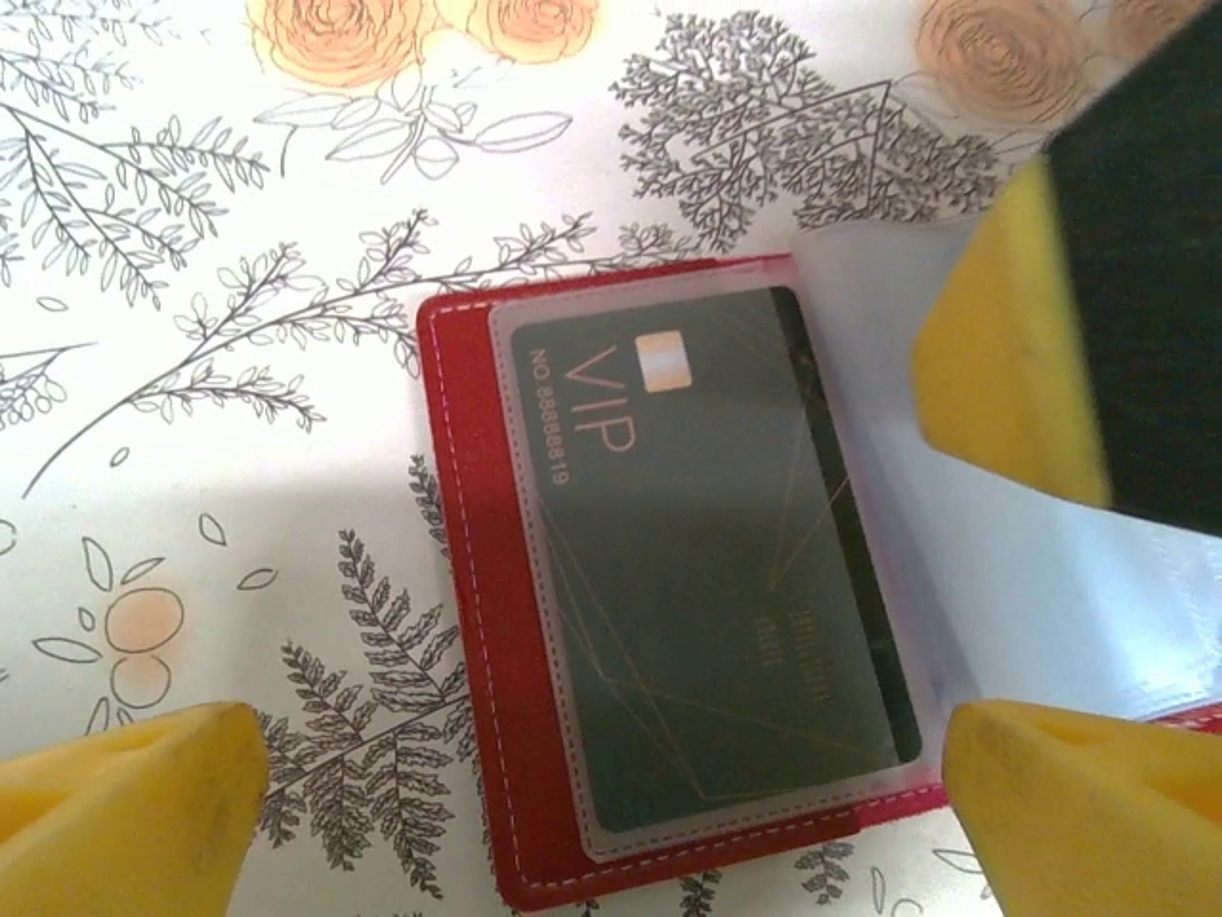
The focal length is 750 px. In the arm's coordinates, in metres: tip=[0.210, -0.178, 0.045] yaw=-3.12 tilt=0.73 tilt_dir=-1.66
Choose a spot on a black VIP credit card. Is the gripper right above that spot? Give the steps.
Black VIP credit card: pixel (732, 660)
Going straight down, the gripper lands at: (614, 718)
Gap right in the image ≈ 0.019 m
Gap up in the image ≈ 0.010 m
Image right, in the arm's axes = (cos(yaw), sin(yaw)) = (cos(-3.12), sin(-3.12)) = (-1.000, -0.022)
Image up, in the arm's axes = (-sin(yaw), cos(yaw)) = (0.022, -1.000)
Move = gap right · image right + gap up · image up = 0.019 · (-1.000, -0.022) + 0.010 · (0.022, -1.000) = (-0.019, -0.010) m
Goal = tip + move = (0.210, -0.178) + (-0.019, -0.010) = (0.191, -0.188) m
Length of the move = √((-0.019)² + (-0.010)²) = 0.021 m
Lined up (within 0.02 m)? 0.021 ≥ 0.02, so no
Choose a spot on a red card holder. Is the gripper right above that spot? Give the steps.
Red card holder: pixel (545, 870)
Going straight down, the gripper lands at: (614, 718)
Gap right in the image ≈ -0.011 m
Gap up in the image ≈ -0.022 m
Image right, in the arm's axes = (cos(yaw), sin(yaw)) = (cos(-3.12), sin(-3.12)) = (-1.000, -0.022)
Image up, in the arm's axes = (-sin(yaw), cos(yaw)) = (0.022, -1.000)
Move = gap right · image right + gap up · image up = -0.011 · (-1.000, -0.022) + (-0.022) · (0.022, -1.000) = (0.011, 0.022) m
Goal = tip + move = (0.210, -0.178) + (0.011, 0.022) = (0.221, -0.156) m
Length of the move = √(0.011² + 0.022²) = 0.025 m
Lined up (within 0.02 m)? 0.025 ≥ 0.02, so no
